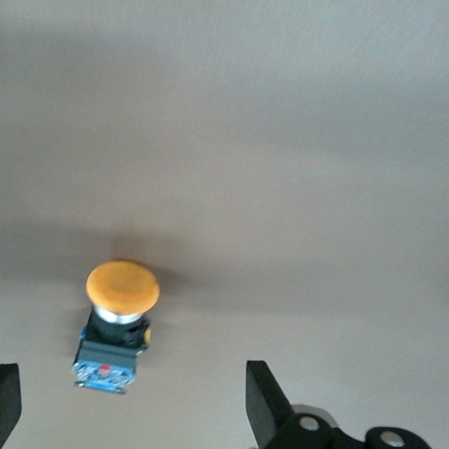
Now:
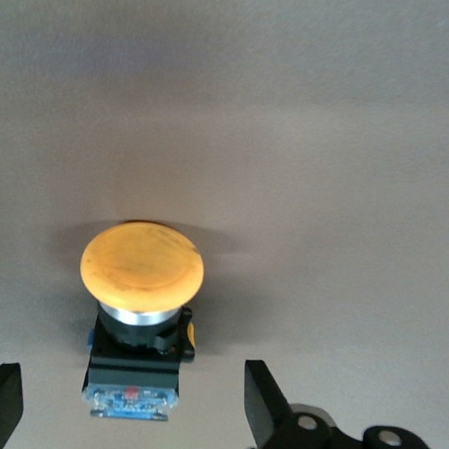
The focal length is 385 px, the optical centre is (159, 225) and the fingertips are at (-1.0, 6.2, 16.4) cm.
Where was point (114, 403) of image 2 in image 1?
[92, 376]
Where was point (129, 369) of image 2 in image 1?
[106, 352]
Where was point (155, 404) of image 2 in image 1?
[119, 379]
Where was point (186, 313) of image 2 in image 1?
[146, 322]
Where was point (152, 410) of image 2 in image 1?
[116, 384]
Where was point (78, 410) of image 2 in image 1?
[67, 381]
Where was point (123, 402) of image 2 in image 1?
[98, 376]
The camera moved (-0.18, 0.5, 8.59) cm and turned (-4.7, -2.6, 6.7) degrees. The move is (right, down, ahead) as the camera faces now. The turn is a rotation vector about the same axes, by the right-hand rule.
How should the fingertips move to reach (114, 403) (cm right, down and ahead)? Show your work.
Same point in image 1: (92, 376)
Lens distortion: small
Corrected for the turn = (92, 376) rotated by (4.7, 2.6, -6.7) degrees = (127, 345)
Disparity in y = 345 − 403 = -58 px
Pixels from centre = 345 − 225 = 120 px
Depth = (focal length × move down − pixels from centre × move ahead) / disparity = (385 × 0.5 − 120 × 8.59) / (-58) = (192.5 − 1030.8) / (-58) = -838.3 / (-58) = 14.5 cm
Right of the camera = (x − centre x) × depth / focal length = (114 − 159) × 14.5 / 385 = -1.7 cm
Down from the camera = (y − centre y) × depth / focal length = (403 − 225) × 14.5 / 385 = 6.7 cm
From the fingertips = (right, down, depth) − fingertips = (-1.7, 6.7, 14.5) − (-1.0, 6.2, 16.4) = (-0.7, 0.5, -1.9) cm
Would the fingertips close on that exact spot? yes
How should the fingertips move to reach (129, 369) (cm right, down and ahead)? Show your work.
Same point in image 1: (106, 352)
Lens distortion: small
Corrected for the turn = (106, 352) rotated by (4.7, 2.6, -6.7) degrees = (138, 322)
Disparity in y = 322 − 369 = -47 px
Pixels from centre = 322 − 225 = 97 px
Depth = (focal length × move down − pixels from centre × move ahead) / disparity = (385 × 0.5 − 97 × 8.59) / (-47) = (192.5 − 833.23) / (-47) = -640.73 / (-47) = 13.6 cm
Right of the camera = (x − centre x) × depth / focal length = (129 − 159) × 13.6 / 385 = -1.1 cm
Down from the camera = (y − centre y) × depth / focal length = (369 − 225) × 13.6 / 385 = 5.1 cm
From the fingertips = (right, down, depth) − fingertips = (-1.1, 5.1, 13.6) − (-1.0, 6.2, 16.4) = (-0.1, -1.1, -2.8) cm
Would the fingertips close on that exact spot? maybe
